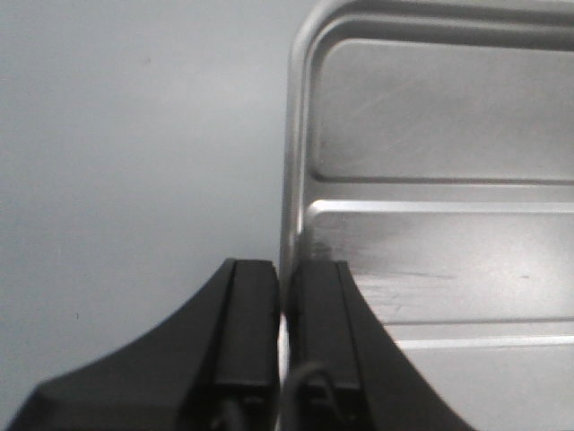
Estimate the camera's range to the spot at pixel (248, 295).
3.9in.

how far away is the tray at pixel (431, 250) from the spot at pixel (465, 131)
1.6in.

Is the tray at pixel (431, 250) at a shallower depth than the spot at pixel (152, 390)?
No.

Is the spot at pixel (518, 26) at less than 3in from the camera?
No.

